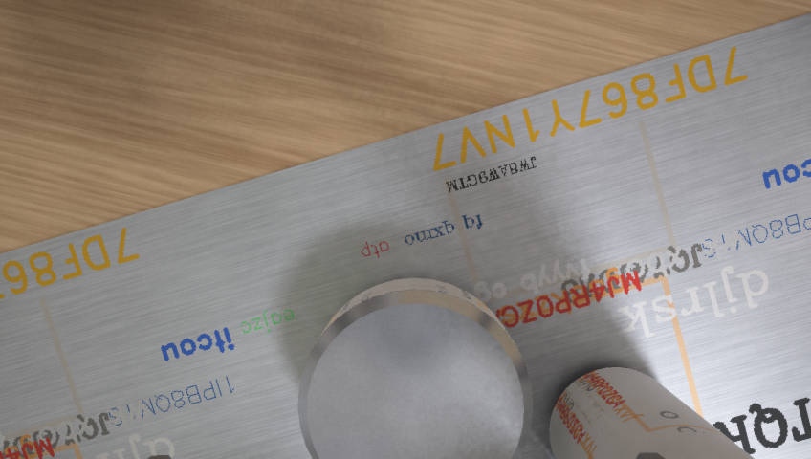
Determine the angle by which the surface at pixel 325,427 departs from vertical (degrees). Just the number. 90
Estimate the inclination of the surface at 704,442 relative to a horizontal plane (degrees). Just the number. 90
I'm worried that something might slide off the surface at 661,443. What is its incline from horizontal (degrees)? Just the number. 90
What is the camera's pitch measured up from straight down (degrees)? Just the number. 4
